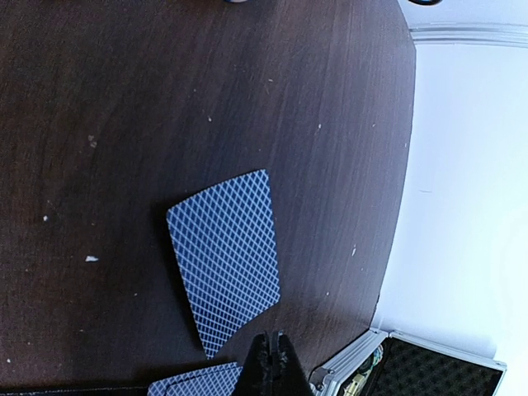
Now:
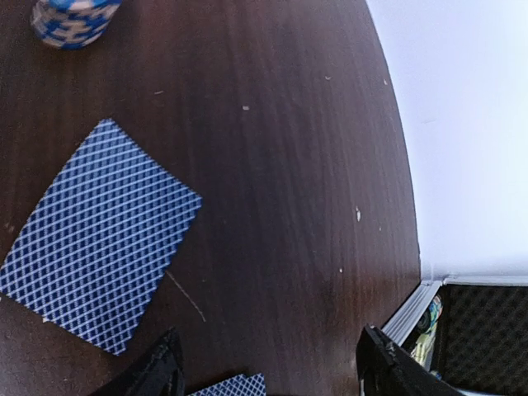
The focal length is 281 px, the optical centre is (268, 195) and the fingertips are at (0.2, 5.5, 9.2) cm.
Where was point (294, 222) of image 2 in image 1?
[315, 238]
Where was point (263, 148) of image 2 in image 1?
[319, 166]
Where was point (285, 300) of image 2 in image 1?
[286, 305]
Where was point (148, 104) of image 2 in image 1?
[261, 87]
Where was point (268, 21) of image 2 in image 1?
[354, 56]
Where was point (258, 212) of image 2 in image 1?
[298, 220]
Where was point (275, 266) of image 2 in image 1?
[291, 272]
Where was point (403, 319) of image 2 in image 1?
[351, 355]
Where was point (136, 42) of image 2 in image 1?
[269, 24]
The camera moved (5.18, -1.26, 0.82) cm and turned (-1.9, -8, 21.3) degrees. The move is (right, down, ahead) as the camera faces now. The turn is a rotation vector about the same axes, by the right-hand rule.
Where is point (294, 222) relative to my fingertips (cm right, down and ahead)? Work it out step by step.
Same point in image 1: (315, 238)
Lens distortion: small
Without the rotation = (315, 238) rotated by (1.9, 8, -21.3) degrees = (367, 202)
Shift in x = 367 - 294 = 73 px
Pixels from centre = 367 - 268 = 99 px
Depth = (focal length × move right - pixels from centre × move ahead) / shift = (281 × 5.18 - 99 × 0.82) / 73 = (1455.58 - 81.18) / 73 = 1374.4 / 73 = 18.8 cm
Right of the camera = (x - centre x) × depth / focal length = (294 - 268) × 18.8 / 281 = 1.7 cm
Down from the camera = (y - centre y) × depth / focal length = (222 - 195) × 18.8 / 281 = 1.8 cm
From the fingertips = (right, down, depth) - fingertips = (1.7, 1.8, 18.8) - (0.2, 5.5, 9.2) = (1.5, -3.7, 9.6) cm
Between the fingers? no
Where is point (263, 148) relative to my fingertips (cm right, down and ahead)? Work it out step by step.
Same point in image 1: (319, 166)
Lens distortion: small
Without the rotation = (319, 166) rotated by (1.9, 8, -21.3) degrees = (344, 131)
Shift in x = 344 - 263 = 81 px
Pixels from centre = 344 - 268 = 76 px
Depth = (focal length × move right - pixels from centre × move ahead) / shift = (281 × 5.18 - 76 × 0.82) / 81 = (1455.58 - 62.32) / 81 = 1393.26 / 81 = 17.2 cm
Right of the camera = (x - centre x) × depth / focal length = (263 - 268) × 17.2 / 281 = -0.3 cm
Down from the camera = (y - centre y) × depth / focal length = (148 - 195) × 17.2 / 281 = -2.9 cm
From the fingertips = (right, down, depth) - fingertips = (-0.3, -2.9, 17.2) - (0.2, 5.5, 9.2) = (-0.5, -8.4, 8.0) cm
Between the fingers? no
